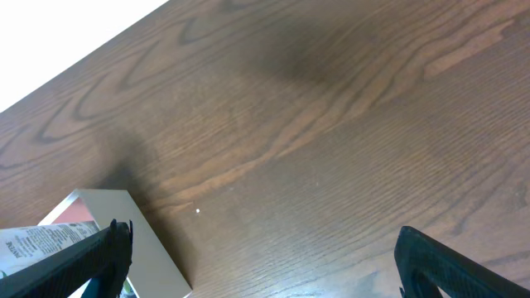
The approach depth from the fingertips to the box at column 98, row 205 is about 216 mm.
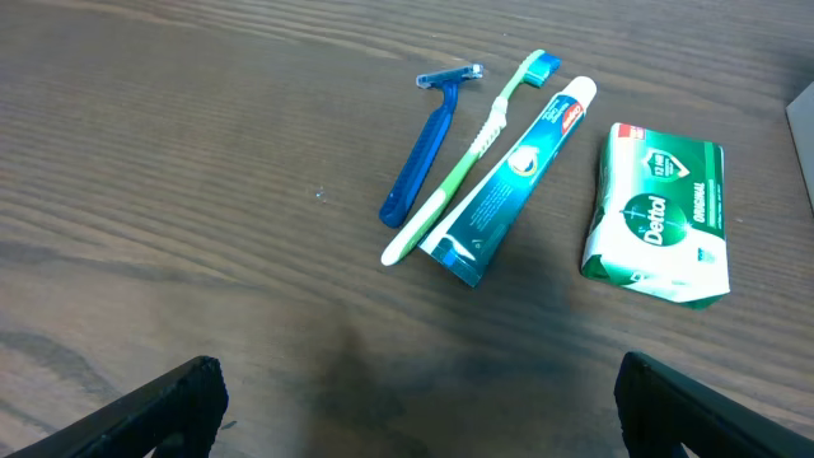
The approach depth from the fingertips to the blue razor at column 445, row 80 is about 214 mm.
